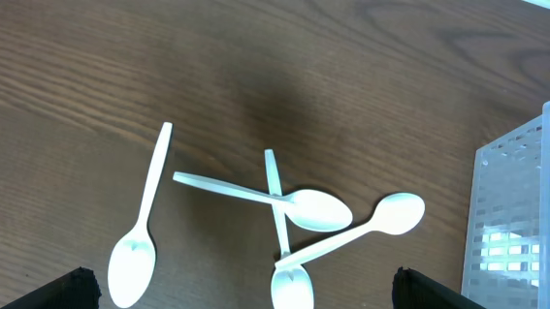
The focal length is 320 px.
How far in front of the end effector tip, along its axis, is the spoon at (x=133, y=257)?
roughly 13.6 cm
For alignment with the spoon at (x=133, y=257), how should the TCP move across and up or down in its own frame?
9.1 cm to the left and 10.7 cm down
